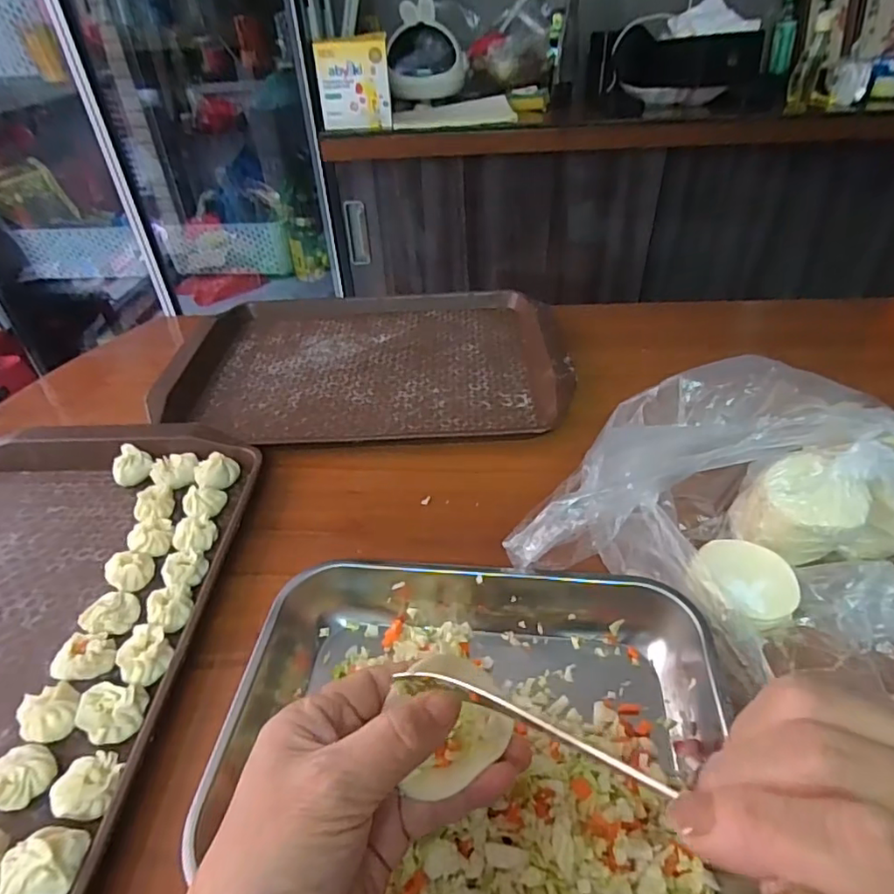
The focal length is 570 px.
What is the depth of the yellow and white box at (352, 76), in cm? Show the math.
Opposite edges: (354, 36), (354, 132)
Real size ≈ 19.2 cm
Apparent size = 132 − 36 = 96 px
Depth = focal length × real size / apparent size = 570 × 19.2 / 96 = 114.0 cm
